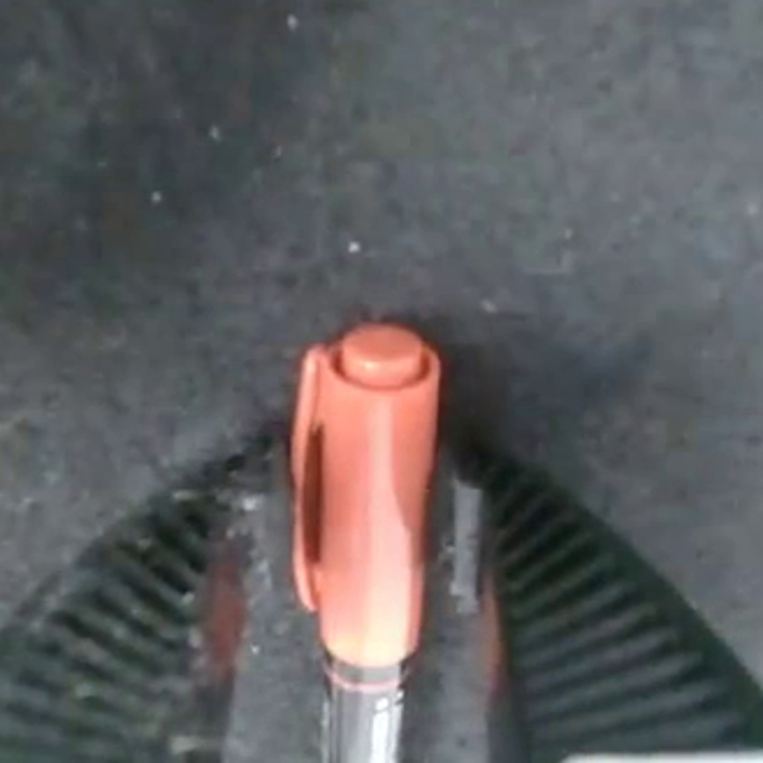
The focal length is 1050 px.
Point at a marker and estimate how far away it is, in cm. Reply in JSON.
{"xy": [367, 388], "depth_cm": 10.8}
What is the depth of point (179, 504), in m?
0.11
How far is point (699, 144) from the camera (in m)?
0.10
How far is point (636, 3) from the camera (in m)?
0.09
